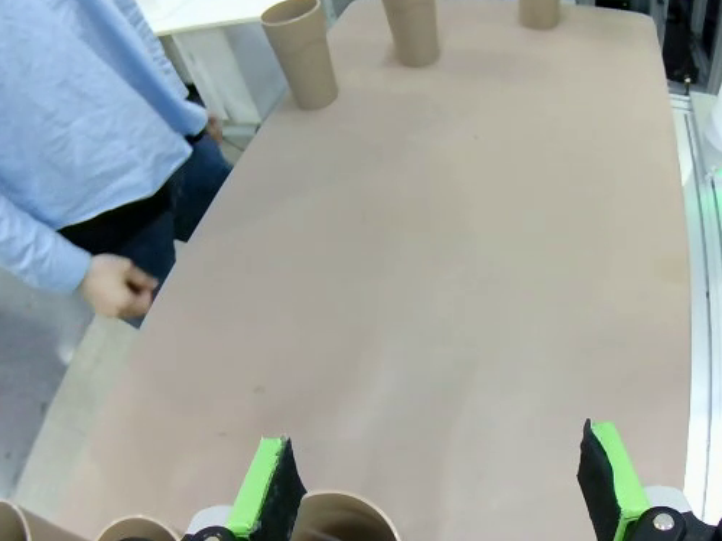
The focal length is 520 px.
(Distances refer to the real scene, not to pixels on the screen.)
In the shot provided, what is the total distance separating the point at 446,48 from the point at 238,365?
60.9 cm

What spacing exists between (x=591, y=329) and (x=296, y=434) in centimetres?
29.8

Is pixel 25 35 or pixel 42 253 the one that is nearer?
pixel 25 35

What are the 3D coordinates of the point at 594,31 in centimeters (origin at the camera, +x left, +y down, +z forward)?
(-39.8, -42.0, 78.2)

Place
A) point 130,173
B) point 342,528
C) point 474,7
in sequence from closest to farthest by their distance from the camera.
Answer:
1. point 342,528
2. point 130,173
3. point 474,7

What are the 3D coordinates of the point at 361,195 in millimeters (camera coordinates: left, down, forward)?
(-1, -92, 640)

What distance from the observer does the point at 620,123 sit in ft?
2.075

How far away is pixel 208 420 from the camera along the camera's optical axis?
0.497 meters

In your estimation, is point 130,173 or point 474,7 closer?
point 130,173

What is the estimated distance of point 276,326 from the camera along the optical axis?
1.798ft

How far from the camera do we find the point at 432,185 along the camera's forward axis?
62.5 cm

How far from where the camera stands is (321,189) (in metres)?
0.660

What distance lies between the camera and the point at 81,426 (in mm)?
1547

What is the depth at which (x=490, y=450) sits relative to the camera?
42.3 cm

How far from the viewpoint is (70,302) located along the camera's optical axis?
1926mm

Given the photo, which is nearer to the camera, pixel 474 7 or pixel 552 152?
pixel 552 152

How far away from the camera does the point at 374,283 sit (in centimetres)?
55.6

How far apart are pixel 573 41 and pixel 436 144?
0.350 meters

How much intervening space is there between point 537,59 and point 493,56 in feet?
0.236

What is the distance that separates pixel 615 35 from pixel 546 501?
762 millimetres

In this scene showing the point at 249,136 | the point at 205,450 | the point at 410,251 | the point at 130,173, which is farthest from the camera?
the point at 249,136

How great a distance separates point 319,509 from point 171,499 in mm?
233

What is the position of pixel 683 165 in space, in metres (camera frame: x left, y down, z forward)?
(-0.523, -0.177, 0.732)
